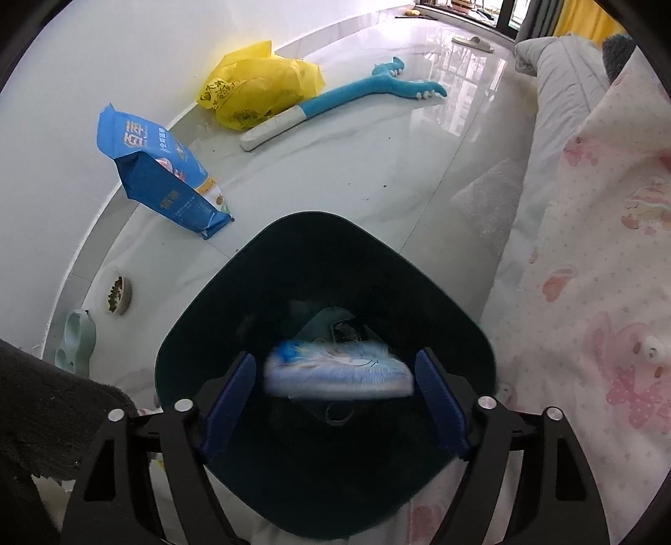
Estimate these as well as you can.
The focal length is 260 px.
Which is further into the scene, the spot at (551, 240) or the spot at (236, 400)? The spot at (551, 240)
distance from camera to the spot at (438, 232)? A rough figure will do. About 49 cm
Tell me which of the spot at (173, 323) and the spot at (435, 370) sits nearer to the lens. The spot at (435, 370)
Could you work out the distance between the spot at (438, 232) and the spot at (236, 400)? A rough figure will do. About 49 cm
Checking: how far is the spot at (172, 240) from my camera right now? A rough figure will do. About 53 cm
